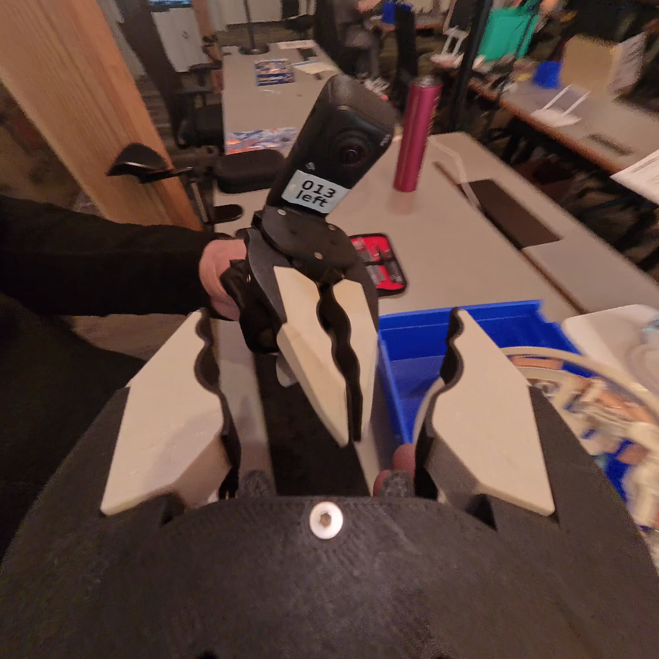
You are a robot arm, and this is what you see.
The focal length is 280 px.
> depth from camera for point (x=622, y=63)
That's 312.1 cm.
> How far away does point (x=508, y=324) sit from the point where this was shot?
It's about 37.1 cm away.
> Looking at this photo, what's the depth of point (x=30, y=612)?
Depth: 4.2 cm.
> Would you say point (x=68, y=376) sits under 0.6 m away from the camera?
yes
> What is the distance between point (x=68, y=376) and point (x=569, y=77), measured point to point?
Just about 262.6 cm.
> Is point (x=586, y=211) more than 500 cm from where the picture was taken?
no
